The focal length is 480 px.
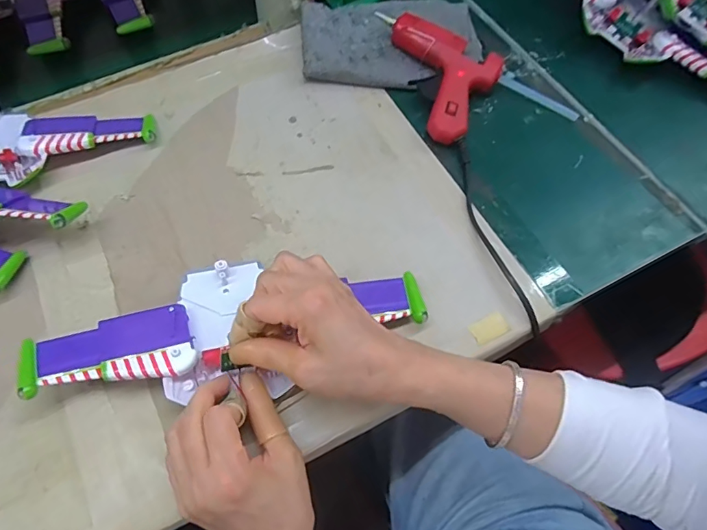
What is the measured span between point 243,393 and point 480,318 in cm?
19.6

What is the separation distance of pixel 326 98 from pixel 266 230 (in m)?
0.168

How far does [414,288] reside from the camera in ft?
1.284

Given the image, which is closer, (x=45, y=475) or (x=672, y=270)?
(x=45, y=475)

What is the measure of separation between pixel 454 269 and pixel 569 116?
0.719 feet

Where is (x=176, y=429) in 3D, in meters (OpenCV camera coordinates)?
(-0.115, 0.107, 0.303)

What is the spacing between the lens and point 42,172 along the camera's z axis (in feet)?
1.381

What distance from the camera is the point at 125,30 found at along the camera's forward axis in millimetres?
521

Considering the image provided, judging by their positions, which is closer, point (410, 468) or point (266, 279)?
point (266, 279)

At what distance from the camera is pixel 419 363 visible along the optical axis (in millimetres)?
314

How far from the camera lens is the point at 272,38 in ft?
1.760

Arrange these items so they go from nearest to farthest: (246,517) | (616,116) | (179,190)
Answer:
(246,517) → (179,190) → (616,116)

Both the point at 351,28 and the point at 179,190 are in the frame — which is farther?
the point at 351,28

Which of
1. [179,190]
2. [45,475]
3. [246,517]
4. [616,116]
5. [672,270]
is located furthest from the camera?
[672,270]

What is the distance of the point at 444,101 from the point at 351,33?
134 mm

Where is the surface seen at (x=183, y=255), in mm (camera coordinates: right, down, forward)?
(-147, -8, 406)

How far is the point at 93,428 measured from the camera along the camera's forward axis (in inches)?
13.20

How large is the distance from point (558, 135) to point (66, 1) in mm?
587

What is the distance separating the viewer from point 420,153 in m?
0.474

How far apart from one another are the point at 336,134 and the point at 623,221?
272 millimetres

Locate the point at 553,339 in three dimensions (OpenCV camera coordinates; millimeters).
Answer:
(267, 101, 679)

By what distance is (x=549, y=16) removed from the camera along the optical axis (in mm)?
578

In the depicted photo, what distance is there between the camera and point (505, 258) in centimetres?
42.7
